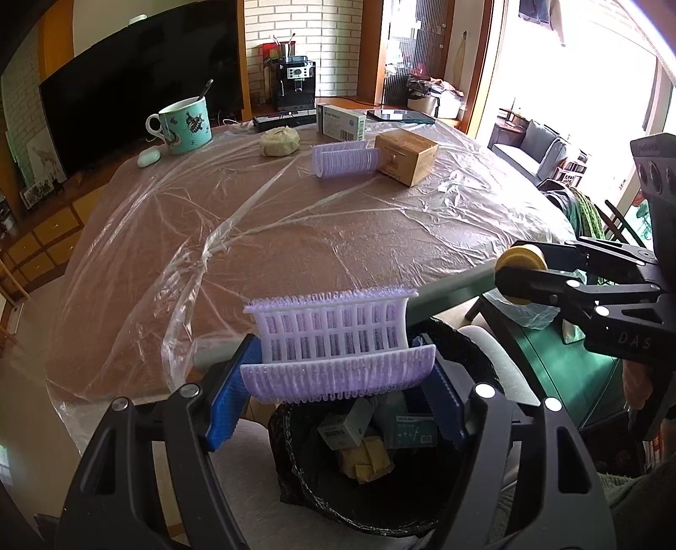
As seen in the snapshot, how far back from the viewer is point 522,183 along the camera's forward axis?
0.328 meters

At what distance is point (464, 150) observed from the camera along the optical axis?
37.6 centimetres

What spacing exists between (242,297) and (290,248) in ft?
0.186

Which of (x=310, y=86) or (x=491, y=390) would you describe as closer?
(x=491, y=390)

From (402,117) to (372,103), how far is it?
1.335 metres

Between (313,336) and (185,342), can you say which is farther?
(185,342)

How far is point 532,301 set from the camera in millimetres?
111

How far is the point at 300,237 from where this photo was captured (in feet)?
0.713

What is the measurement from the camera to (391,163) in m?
0.272

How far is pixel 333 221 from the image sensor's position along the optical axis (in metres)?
0.233

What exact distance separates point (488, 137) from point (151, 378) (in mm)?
2198

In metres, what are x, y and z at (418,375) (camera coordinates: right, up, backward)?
(0.030, -0.036, -0.086)

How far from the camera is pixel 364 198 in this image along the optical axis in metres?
0.257

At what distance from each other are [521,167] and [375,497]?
2377 mm

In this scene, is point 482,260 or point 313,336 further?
point 482,260

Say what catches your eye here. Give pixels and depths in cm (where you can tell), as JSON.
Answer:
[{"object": "brown box", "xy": [406, 157], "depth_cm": 25.3}, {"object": "white earbud case", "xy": [149, 157], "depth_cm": 31.8}, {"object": "black bin", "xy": [380, 487], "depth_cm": 26.8}, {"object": "white medicine box", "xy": [340, 123], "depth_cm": 32.8}, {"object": "green chair", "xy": [562, 372]}, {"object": "teal mug", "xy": [186, 125], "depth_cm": 30.6}]

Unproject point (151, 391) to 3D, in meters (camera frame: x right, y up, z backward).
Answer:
(-0.123, -0.077, -0.128)

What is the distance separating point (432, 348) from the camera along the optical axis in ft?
0.281
